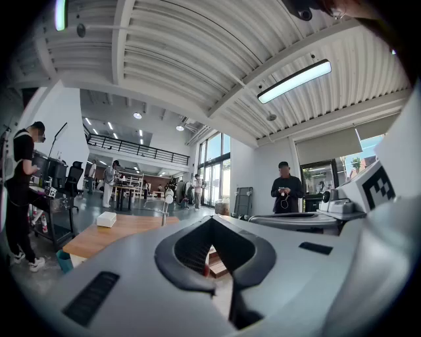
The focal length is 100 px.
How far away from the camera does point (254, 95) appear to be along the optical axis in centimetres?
141.1

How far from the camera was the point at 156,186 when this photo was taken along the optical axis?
745.1 centimetres

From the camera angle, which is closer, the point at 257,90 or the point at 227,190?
the point at 257,90

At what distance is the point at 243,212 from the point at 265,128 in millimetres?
2699

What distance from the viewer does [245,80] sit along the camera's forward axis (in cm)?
123.8

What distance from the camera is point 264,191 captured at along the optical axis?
2.721 metres

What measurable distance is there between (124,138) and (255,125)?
31.585 ft

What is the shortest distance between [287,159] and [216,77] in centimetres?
261.1

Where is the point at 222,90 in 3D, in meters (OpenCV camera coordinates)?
(0.228, -1.417, 1.544)

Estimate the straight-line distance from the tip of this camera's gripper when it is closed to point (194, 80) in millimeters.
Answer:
2016

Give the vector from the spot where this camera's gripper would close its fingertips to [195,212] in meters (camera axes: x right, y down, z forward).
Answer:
(-0.649, 1.826, 3.891)

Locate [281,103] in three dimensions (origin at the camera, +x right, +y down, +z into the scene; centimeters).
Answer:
(147.6, -134.1, 159.9)

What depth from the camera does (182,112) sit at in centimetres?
183.0

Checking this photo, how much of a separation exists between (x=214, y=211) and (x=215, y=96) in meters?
4.208

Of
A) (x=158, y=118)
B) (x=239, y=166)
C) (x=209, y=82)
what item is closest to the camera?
(x=209, y=82)

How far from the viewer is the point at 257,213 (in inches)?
106.84

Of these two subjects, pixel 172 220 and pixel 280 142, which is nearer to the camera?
pixel 172 220

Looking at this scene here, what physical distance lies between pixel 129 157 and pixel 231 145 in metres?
6.406

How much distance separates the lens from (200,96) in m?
1.710

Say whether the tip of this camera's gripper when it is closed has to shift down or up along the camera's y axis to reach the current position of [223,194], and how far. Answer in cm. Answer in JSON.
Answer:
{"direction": "down", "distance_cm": 120.2}

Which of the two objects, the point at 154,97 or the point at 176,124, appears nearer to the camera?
the point at 154,97

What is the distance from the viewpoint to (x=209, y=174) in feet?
19.009

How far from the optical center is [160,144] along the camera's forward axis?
7002 millimetres

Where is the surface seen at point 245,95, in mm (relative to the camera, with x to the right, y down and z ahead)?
(677, -1394, 1595)

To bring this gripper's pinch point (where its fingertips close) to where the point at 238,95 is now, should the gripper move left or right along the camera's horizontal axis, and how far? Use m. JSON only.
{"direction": "right", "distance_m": 0.472}

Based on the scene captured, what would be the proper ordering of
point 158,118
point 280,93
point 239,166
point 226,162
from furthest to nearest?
point 158,118 → point 226,162 → point 239,166 → point 280,93

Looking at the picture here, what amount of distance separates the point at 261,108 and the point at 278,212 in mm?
2112
